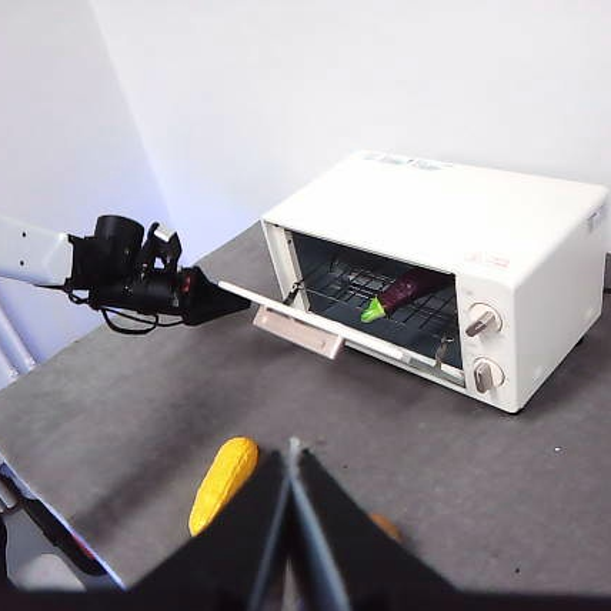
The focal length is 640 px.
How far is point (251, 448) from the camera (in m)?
0.753
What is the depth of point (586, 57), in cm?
77.7
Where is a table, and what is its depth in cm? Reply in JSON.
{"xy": [567, 471], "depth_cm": 67.4}
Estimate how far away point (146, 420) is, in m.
0.873
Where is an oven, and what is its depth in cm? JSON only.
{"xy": [496, 229], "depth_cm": 68.3}
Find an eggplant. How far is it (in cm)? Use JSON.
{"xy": [396, 297], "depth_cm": 73.9}
